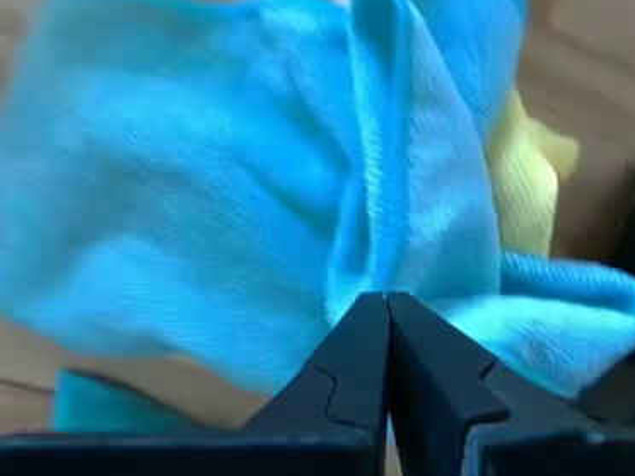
(1) Give the depth of the surface at <101, 31> relative to the camera. Answer in centimetres.
Solution: About 18.1 centimetres
(2) How far is the surface at <451, 50> from me, looking through this camera? Answer in centimetres.
Solution: About 15.5 centimetres
(3) Determine whether the surface at <195, 154> is positioned at a distance of less than 9 centimetres from the camera.
Solution: No
(4) Tell me if the surface at <340, 394> is nearer to the camera than 3 centimetres.
Solution: No
